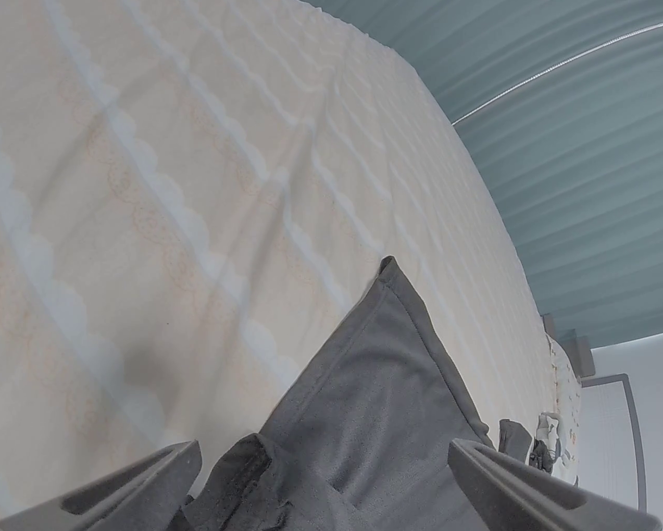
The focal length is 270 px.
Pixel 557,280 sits 1376 millimetres from the camera.
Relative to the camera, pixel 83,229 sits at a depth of 101 millimetres.
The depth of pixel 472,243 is 546 millimetres.
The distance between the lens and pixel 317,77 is 329 millimetres.
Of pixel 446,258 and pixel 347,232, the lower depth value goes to pixel 347,232.
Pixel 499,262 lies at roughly 713 millimetres from the camera.
